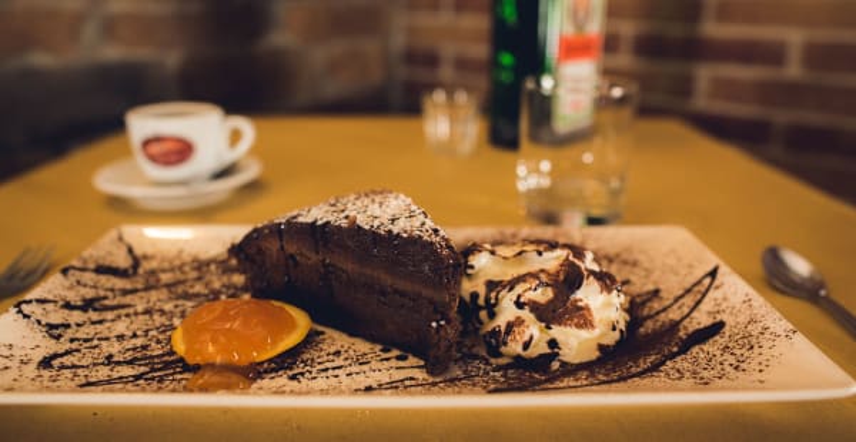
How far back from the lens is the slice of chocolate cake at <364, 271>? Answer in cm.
About 50.4 centimetres.
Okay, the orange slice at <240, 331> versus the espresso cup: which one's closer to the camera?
The orange slice.
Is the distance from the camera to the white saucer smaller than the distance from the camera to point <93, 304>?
No.
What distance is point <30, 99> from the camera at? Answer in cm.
About 87.2 centimetres.
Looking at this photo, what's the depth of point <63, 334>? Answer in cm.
About 47.5 centimetres.
